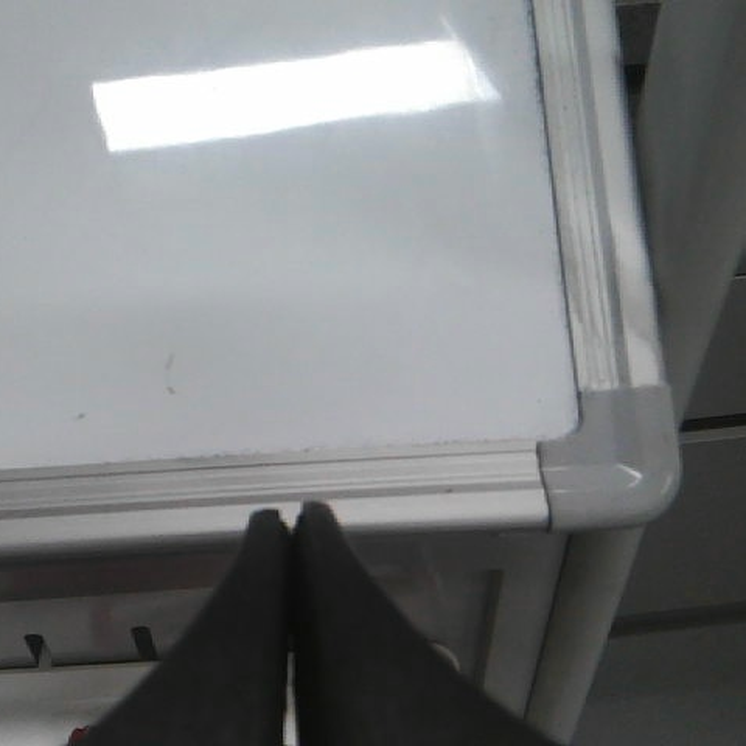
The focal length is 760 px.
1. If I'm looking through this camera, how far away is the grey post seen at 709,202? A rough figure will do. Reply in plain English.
From the viewpoint of this photo, the grey post seen at 709,202 is 0.17 m away.
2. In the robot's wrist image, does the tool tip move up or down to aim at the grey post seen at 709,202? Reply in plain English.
To aim directly at the grey post seen at 709,202, the end effector must shift, in its own camera frame, up.
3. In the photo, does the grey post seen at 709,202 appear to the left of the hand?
no
